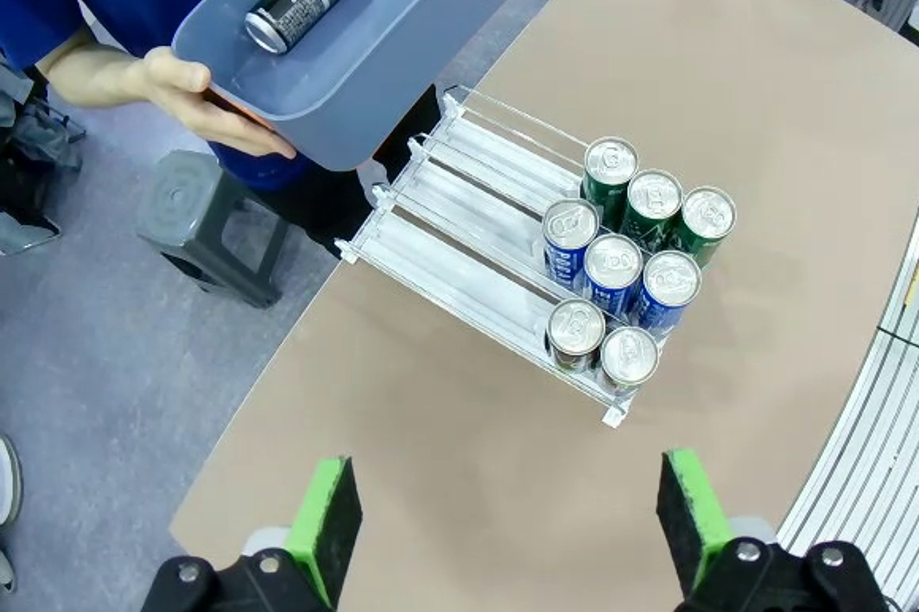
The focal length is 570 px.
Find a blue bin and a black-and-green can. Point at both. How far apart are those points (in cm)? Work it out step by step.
Blue bin: at (354, 99), depth ≈ 37.5 cm
Black-and-green can: at (610, 156), depth ≈ 52.6 cm
Offset across the image ≈ 20.5 cm
Depth offset = 52.6 - 37.5 = 15.1 cm
Total distance = √(offset across the image² + depth offset²) = √(20.5² + 15.1²) = 25.5 cm
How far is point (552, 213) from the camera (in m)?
0.515
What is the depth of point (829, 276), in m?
0.612
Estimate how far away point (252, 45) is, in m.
0.448
